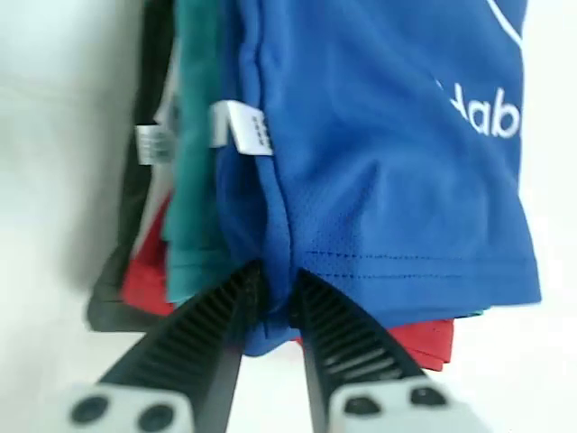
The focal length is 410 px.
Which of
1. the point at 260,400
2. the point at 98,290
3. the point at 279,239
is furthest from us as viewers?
the point at 260,400

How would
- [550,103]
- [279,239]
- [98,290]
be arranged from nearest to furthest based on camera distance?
[279,239] < [98,290] < [550,103]

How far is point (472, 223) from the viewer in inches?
7.38

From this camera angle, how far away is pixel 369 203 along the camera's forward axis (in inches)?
6.11

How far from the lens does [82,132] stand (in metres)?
0.178

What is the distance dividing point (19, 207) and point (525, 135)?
0.946ft

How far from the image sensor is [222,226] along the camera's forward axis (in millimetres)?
140

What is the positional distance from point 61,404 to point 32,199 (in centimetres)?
13.1

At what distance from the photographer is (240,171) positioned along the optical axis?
13.4 cm

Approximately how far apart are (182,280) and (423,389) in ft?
0.295

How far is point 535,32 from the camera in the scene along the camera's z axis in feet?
0.860

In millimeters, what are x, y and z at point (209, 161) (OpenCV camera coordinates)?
(-30, -19, 142)

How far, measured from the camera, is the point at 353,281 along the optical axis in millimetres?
149

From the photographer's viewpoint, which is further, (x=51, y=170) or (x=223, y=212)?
(x=51, y=170)

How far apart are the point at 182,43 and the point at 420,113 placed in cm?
10.1

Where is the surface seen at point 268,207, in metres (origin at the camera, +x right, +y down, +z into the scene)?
(-0.009, -0.003, 0.132)

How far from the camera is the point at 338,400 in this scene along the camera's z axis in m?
0.077

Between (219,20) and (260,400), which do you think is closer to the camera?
(219,20)

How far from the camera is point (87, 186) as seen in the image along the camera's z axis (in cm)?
18.1

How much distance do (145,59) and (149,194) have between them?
58 mm

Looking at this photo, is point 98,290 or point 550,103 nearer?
point 98,290

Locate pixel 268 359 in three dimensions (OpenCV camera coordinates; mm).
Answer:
(-15, 77, 221)

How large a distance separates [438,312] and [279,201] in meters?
0.091
